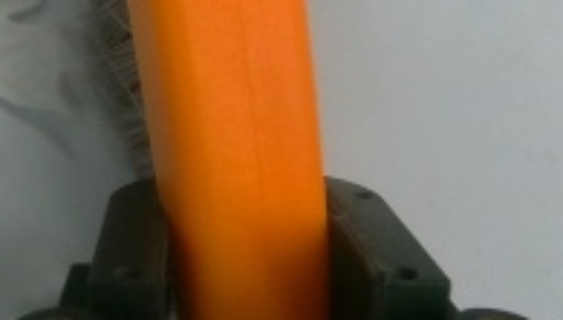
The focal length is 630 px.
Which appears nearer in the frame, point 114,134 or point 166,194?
point 166,194

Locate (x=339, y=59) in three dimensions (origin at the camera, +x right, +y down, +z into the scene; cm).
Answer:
(1.4, -2.7, 17.2)

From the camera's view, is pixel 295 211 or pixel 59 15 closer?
pixel 295 211

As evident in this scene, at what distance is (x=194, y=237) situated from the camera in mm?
86

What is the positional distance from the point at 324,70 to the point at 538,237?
0.086 m

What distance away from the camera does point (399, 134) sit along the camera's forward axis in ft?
0.591

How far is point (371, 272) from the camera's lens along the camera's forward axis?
77mm

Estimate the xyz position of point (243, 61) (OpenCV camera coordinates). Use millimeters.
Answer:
(-5, -13, 83)

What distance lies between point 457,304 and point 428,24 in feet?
0.262

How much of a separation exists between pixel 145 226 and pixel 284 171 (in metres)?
0.021

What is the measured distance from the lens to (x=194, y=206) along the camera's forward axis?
8.5 cm

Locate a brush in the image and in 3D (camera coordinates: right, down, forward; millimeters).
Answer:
(223, 67), at (-8, -12, 83)

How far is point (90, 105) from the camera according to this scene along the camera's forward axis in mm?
142

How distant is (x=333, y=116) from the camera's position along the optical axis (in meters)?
0.171

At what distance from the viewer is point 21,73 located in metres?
0.135

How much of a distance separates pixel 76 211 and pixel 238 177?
0.070m

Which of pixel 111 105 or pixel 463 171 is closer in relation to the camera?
pixel 111 105

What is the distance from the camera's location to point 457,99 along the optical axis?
0.621ft
